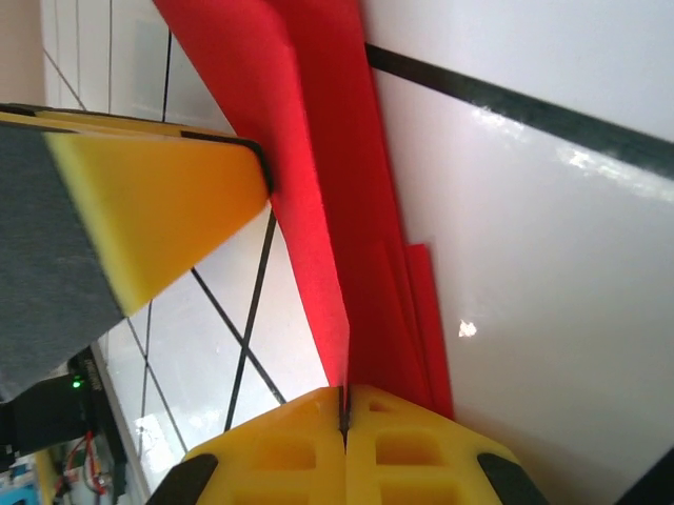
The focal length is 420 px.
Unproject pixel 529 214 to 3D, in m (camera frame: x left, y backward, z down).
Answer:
(-0.030, -0.064, -0.007)

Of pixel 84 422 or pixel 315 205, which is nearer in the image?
pixel 315 205

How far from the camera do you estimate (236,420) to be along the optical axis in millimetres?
159

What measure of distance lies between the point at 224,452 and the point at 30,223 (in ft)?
0.175

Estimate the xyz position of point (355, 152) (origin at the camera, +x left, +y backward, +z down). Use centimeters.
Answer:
(-0.4, -8.3, -2.1)

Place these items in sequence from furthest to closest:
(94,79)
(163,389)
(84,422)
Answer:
(84,422)
(94,79)
(163,389)

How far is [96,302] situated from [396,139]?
6.7 cm

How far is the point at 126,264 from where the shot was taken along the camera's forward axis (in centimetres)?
7.9

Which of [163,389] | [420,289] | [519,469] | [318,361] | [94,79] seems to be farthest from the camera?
[94,79]

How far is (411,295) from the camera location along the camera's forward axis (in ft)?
0.268

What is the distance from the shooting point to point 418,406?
0.078 m

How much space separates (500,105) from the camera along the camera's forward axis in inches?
2.59

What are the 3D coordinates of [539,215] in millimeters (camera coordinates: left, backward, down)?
(-31, -63, -6)

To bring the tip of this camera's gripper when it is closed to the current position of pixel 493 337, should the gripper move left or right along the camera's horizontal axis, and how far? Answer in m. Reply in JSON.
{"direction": "right", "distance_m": 0.025}

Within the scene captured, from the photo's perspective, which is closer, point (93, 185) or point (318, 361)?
point (93, 185)

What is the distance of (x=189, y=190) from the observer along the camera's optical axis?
85mm

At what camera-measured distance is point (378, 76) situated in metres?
0.085

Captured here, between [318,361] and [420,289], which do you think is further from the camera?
[318,361]

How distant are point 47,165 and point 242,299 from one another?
0.080m

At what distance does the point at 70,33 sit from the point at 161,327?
0.272 m

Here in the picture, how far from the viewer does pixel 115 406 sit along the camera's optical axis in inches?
14.12

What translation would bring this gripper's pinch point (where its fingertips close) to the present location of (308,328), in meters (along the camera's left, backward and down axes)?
(0.010, -0.021, -0.015)

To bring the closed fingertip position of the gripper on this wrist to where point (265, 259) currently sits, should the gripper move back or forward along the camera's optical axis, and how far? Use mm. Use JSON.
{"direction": "forward", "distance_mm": 35}

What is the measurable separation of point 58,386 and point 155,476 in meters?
0.181

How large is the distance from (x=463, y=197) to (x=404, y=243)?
0.016 m

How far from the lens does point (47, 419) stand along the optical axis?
0.367 meters

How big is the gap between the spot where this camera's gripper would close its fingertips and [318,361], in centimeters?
2.1
